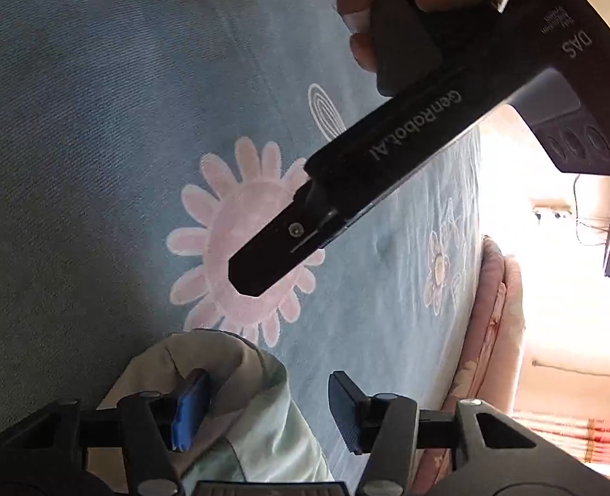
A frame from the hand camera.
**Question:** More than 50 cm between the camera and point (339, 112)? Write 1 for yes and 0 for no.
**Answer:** 0

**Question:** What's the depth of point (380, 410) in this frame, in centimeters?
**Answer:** 9.4

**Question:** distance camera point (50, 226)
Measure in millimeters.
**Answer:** 118

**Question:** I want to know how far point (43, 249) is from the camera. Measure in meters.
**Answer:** 0.116

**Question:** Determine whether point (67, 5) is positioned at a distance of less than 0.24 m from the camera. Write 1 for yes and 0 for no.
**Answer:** 1

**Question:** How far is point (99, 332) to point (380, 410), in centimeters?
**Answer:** 11.2

